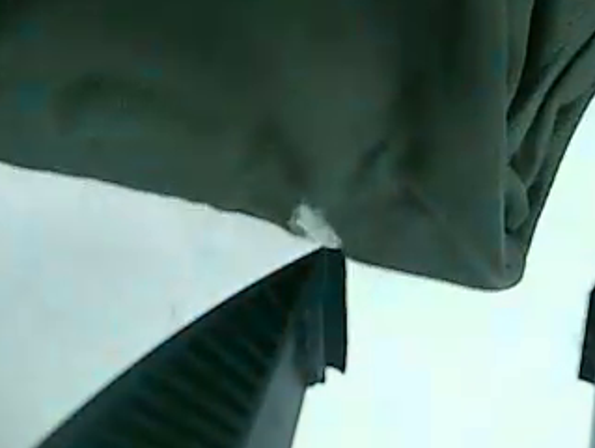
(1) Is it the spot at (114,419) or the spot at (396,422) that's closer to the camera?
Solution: the spot at (114,419)
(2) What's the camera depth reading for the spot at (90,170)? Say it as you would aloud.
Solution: eighteen centimetres
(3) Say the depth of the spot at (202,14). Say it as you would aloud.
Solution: sixteen centimetres
